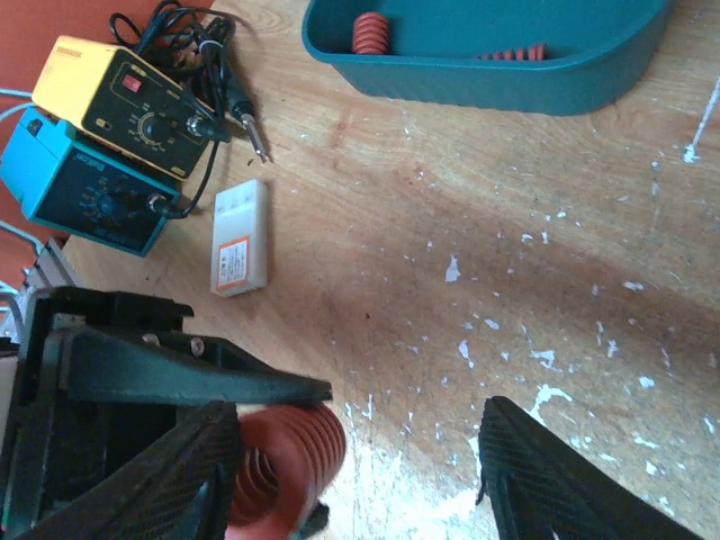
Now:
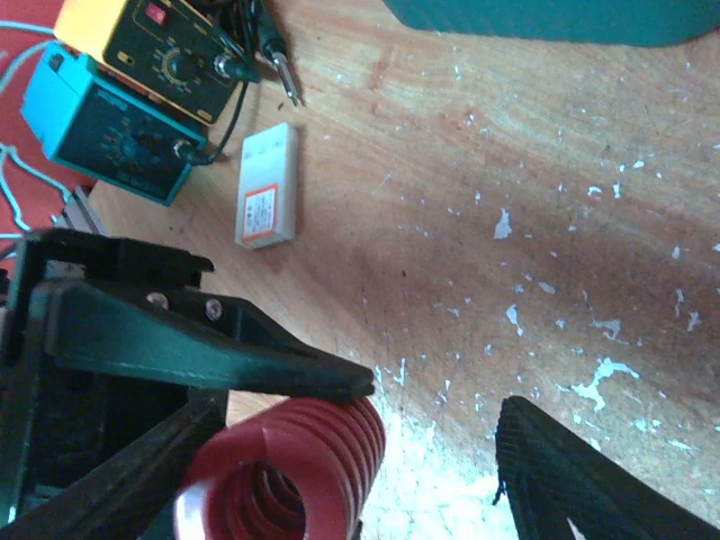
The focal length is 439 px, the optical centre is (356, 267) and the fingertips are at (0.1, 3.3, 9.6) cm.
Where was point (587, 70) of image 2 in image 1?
[516, 133]
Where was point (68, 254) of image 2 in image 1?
[72, 308]
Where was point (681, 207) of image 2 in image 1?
[596, 251]
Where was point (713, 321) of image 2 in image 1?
[627, 347]
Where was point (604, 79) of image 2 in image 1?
[530, 141]
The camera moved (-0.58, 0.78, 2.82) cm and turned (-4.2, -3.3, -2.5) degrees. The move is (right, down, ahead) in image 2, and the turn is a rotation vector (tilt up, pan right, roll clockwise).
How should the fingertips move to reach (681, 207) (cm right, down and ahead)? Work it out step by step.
In image 1: (596, 251)
Lens distortion: small
Without the rotation = (596, 251) rotated by (4.2, 3.3, 2.5) degrees = (632, 229)
Disparity in x = 632 - 681 = -49 px
Pixels from centre = 632 - 356 = 276 px
Depth = (focal length * move right - pixels from centre * move ahead) / disparity = (439 * (-0.58) - 276 * 2.82) / (-49) = (-254.62 - 778.32) / (-49) = -1032.94 / (-49) = 21.1 cm
Right of the camera ~ 15.9 cm
Down from the camera ~ -2.9 cm
From the fingertips = (right, down, depth) - fingertips = (15.9, -2.9, 21.1) - (0.1, 3.3, 9.6) = (15.8, -6.2, 11.5) cm
Between the fingers? no
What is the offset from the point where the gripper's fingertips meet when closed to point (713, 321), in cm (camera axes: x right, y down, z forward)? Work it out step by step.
In image 1: (627, 347)
Lens distortion: small
Without the rotation = (627, 347) rotated by (4.2, 3.3, 2.5) degrees = (657, 329)
Disparity in x = 657 - 713 = -56 px
Pixels from centre = 657 - 356 = 301 px
Depth = (focal length * move right - pixels from centre * move ahead) / disparity = (439 * (-0.58) - 301 * 2.82) / (-56) = (-254.62 - 848.82) / (-56) = -1103.44 / (-56) = 19.7 cm
Right of the camera ~ 16.3 cm
Down from the camera ~ 2.4 cm
From the fingertips = (right, down, depth) - fingertips = (16.3, 2.4, 19.7) - (0.1, 3.3, 9.6) = (16.2, -0.9, 10.1) cm
Between the fingers? no
